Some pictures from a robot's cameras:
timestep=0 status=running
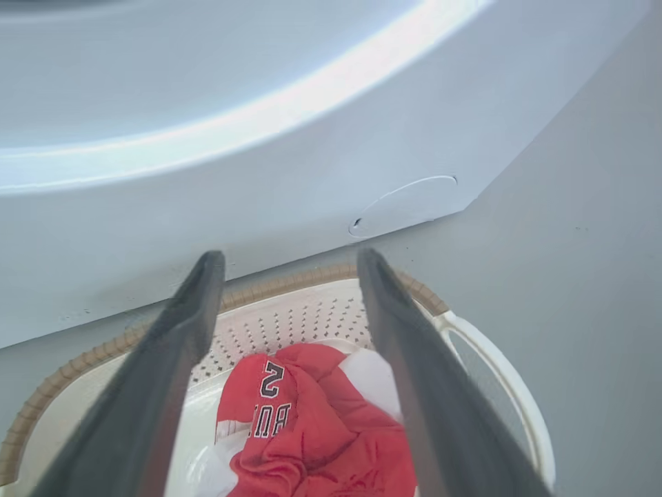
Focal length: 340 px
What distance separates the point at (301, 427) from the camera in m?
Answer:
From the lens, the point at (301, 427) is about 0.258 meters away.
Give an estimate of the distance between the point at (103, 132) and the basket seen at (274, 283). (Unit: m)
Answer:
As the crow flies, the point at (103, 132) to the basket seen at (274, 283) is 0.135 meters.
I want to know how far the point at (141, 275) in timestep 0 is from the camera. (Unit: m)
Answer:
The point at (141, 275) in timestep 0 lies at roughly 0.278 meters from the camera.
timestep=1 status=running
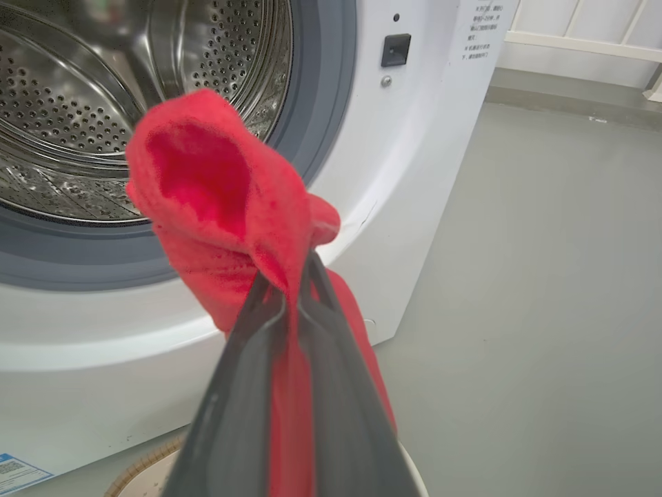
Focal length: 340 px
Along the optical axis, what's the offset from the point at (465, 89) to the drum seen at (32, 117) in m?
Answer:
The front-to-back separation from the point at (465, 89) back to the drum seen at (32, 117) is 0.168 meters.
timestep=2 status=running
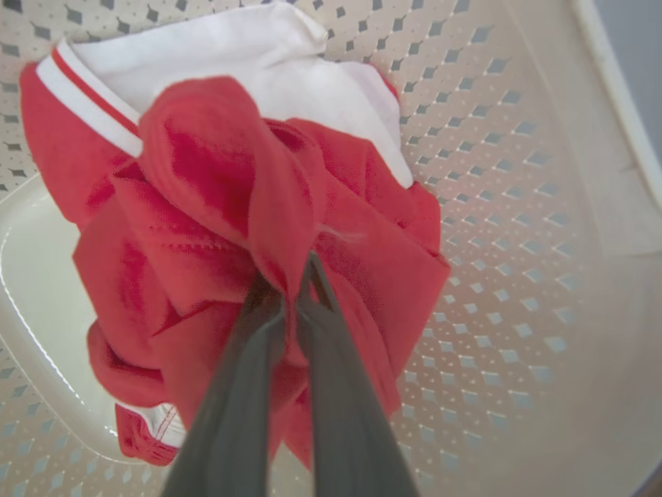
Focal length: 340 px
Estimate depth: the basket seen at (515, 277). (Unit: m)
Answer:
Seen from the camera, the basket seen at (515, 277) lies at a depth of 0.179 meters.
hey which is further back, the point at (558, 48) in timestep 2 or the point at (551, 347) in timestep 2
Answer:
Checking the point at (558, 48) in timestep 2 against the point at (551, 347) in timestep 2, the farther from the camera turns out to be the point at (551, 347) in timestep 2.
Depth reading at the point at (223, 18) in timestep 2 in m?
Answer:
Relative to the camera, the point at (223, 18) in timestep 2 sits at a depth of 0.149 meters.
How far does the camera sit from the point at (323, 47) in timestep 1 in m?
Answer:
The point at (323, 47) in timestep 1 has a depth from the camera of 0.237 meters.
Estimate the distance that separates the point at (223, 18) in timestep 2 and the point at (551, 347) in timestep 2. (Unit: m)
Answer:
distance from the point at (223, 18) in timestep 2 to the point at (551, 347) in timestep 2 is roughly 0.206 meters
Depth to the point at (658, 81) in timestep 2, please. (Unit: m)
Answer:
In camera coordinates, the point at (658, 81) in timestep 2 has a depth of 0.265 meters.
